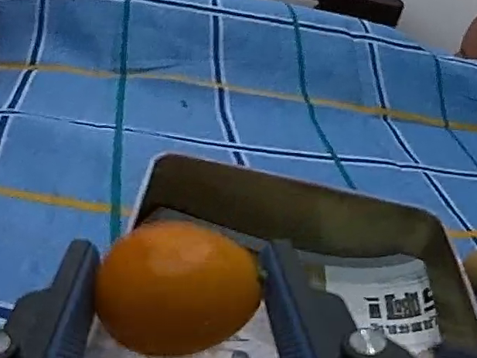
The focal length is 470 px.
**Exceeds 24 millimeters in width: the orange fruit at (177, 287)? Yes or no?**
Yes.

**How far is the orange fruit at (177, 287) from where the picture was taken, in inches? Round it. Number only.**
4

